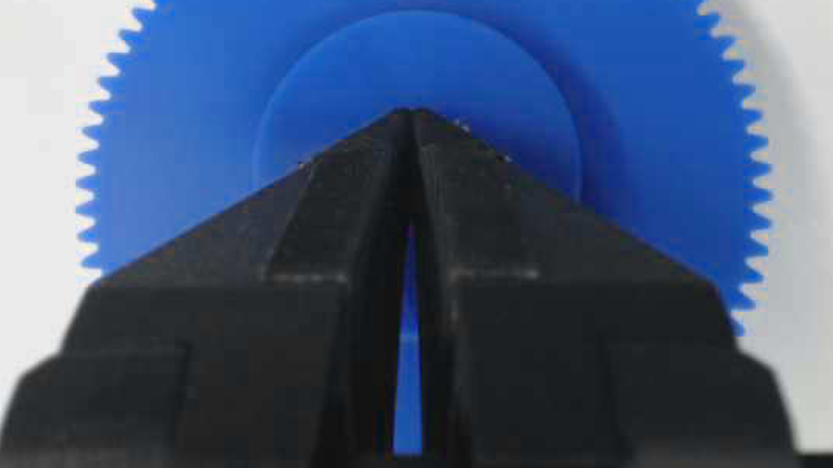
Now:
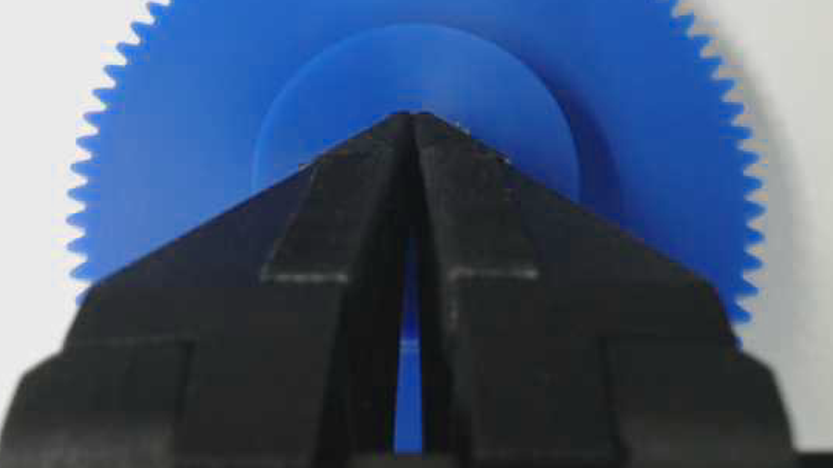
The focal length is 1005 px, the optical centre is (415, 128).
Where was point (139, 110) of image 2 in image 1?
moved
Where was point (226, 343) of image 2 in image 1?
on the gripper
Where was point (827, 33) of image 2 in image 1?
out of view
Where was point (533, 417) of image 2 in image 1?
on the gripper
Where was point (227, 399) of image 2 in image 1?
on the gripper
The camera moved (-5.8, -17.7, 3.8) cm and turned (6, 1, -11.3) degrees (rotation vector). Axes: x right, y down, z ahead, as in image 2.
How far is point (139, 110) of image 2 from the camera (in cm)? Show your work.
Same point in image 1: it moved, so can't triangulate
Depth by eye ≈ 17.6 cm
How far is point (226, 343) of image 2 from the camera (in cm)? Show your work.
Same point in image 1: it moves with the camera, so can't triangulate
Depth by eye ≈ 7.5 cm
